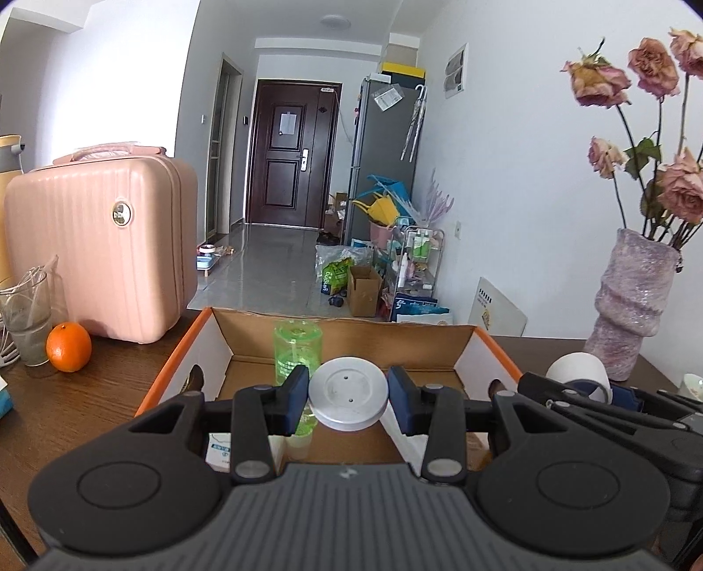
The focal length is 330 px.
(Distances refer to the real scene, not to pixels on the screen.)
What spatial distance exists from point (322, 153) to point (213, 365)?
436.3 cm

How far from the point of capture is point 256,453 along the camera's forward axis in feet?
0.215

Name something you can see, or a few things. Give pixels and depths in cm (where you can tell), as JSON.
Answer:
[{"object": "wire rack", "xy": [418, 259]}, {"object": "dark wooden door", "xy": [292, 154], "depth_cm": 417.7}, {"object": "glossy tiled floor", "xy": [268, 259], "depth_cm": 320.8}, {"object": "flat grey round disc", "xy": [348, 393], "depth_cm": 13.3}, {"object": "small carton", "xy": [365, 290], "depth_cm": 216.3}, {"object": "clear green bottle", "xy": [298, 352]}]

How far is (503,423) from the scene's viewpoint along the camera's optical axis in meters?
0.077

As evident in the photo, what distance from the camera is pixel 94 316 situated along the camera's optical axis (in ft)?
1.077

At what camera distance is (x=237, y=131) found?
11.561ft

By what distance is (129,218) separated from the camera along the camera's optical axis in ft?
0.947

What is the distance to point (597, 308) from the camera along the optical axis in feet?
1.397

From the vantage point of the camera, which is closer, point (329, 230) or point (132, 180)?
point (132, 180)

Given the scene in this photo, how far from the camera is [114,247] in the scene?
11.74 inches

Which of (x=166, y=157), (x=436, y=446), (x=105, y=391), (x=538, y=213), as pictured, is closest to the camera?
(x=436, y=446)

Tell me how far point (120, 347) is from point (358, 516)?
1.413 feet

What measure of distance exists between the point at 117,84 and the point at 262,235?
8.483 ft

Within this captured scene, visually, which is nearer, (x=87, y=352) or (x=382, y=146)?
(x=87, y=352)

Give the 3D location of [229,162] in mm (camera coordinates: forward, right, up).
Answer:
(3455, -1418, 1528)

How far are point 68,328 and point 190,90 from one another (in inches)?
105.09

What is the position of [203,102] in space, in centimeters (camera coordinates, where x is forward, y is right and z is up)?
(242.9, -134.3, 174.3)

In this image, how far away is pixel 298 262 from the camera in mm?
3203
